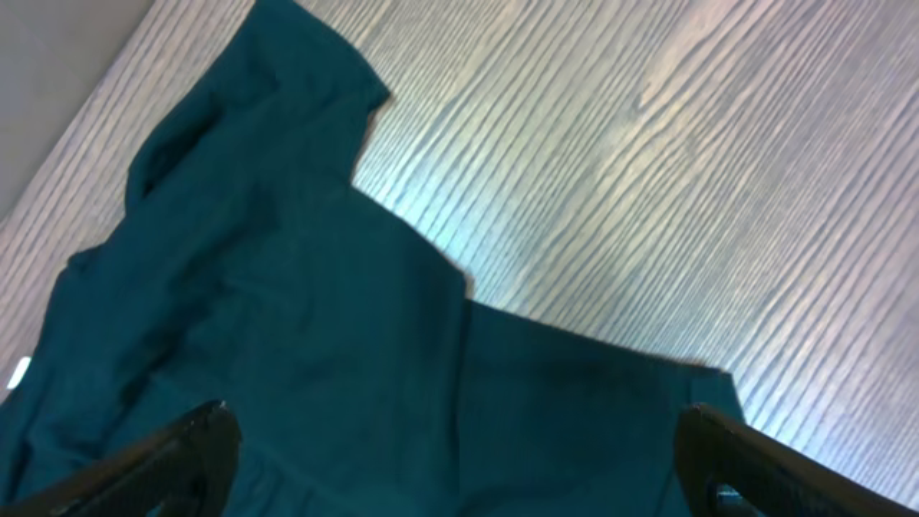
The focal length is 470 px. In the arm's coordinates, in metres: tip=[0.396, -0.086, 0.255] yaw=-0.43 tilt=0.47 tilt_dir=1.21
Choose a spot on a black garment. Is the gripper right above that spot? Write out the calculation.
Black garment: pixel (263, 296)
Where the gripper would land: (469, 316)
Error right in the picture ≈ -0.161 m
Error up in the picture ≈ 0.013 m
Picture right, in the arm's axes = (cos(yaw), sin(yaw)) = (cos(-0.43), sin(-0.43)) = (0.909, -0.417)
Picture up, in the arm's axes = (-sin(yaw), cos(yaw)) = (0.417, 0.909)
Move = error right · picture right + error up · picture up = -0.161 · (0.909, -0.417) + 0.013 · (0.417, 0.909) = (-0.141, 0.079) m
New position = tip + move = (0.396, -0.086) + (-0.141, 0.079) = (0.255, -0.007) m
Length of the move = √((-0.141)² + 0.079²) = 0.162 m
Lined up (within 0.02 m)? 0.162 ≥ 0.02, so no
